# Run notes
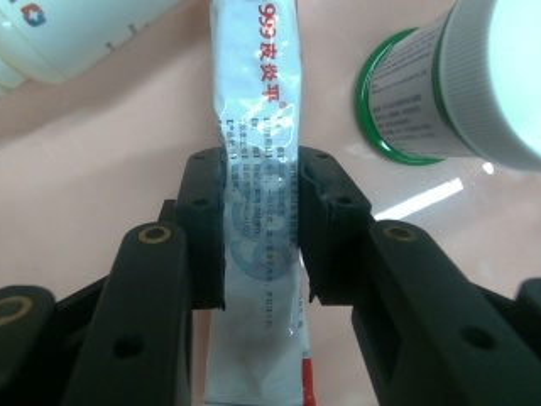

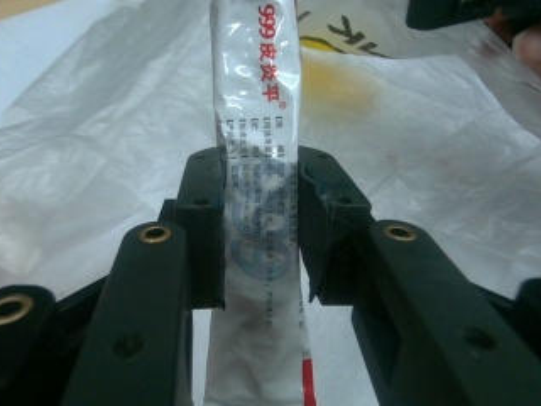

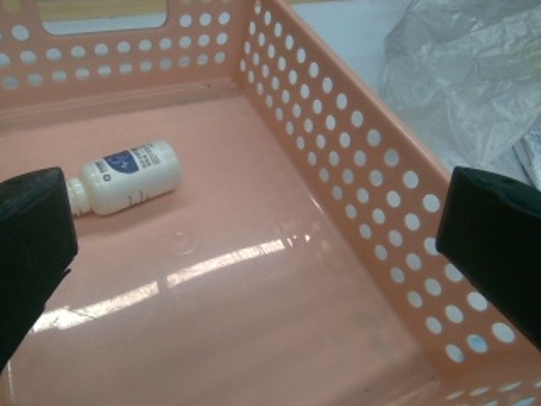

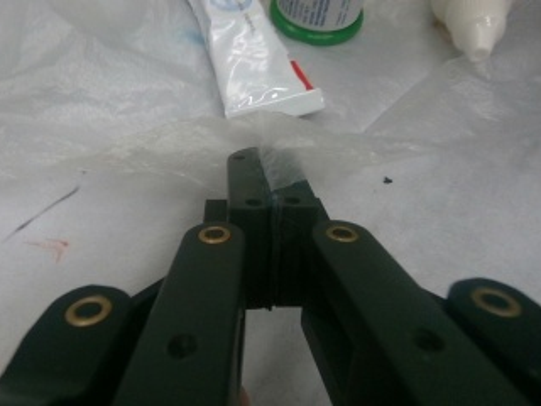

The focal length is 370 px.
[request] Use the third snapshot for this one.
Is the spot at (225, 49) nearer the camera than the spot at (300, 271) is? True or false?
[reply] false
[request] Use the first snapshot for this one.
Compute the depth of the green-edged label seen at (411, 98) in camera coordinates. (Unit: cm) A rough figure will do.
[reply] Looks like 8 cm.
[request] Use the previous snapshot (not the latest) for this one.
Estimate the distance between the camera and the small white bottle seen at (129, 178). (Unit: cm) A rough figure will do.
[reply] 19 cm or so.
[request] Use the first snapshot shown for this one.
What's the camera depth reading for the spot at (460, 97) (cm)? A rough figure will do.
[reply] Around 7 cm.
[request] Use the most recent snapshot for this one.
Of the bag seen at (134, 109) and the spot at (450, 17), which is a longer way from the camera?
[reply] The more distant is the spot at (450, 17).
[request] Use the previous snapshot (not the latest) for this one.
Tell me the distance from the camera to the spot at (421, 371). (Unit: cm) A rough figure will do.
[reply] Depth: 20 cm.
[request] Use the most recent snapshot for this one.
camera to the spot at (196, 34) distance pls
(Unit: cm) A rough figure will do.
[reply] Approximately 14 cm.
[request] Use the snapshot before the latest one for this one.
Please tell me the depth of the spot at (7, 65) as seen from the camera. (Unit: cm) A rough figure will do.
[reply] Roughly 21 cm.
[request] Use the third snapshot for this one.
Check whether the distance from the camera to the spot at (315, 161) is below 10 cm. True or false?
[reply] false
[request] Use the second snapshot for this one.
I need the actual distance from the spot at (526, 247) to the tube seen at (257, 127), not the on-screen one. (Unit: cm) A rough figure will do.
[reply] 27 cm or so.
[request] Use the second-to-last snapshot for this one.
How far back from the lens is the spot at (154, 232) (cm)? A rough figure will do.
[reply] The camera is 21 cm from the spot at (154, 232).
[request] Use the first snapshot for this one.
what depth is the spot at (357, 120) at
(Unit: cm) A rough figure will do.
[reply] I'd estimate 11 cm.
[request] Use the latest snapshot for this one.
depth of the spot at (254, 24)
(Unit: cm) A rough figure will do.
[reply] Maybe 13 cm.
